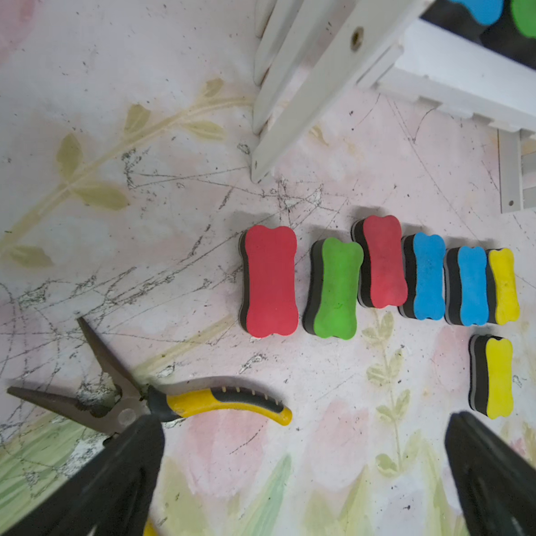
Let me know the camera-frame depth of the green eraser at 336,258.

23.1 centimeters

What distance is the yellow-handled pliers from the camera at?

17.3 centimeters

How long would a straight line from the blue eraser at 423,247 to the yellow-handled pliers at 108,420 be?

25.6 centimeters

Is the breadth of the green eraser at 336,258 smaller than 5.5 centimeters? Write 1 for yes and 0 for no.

1

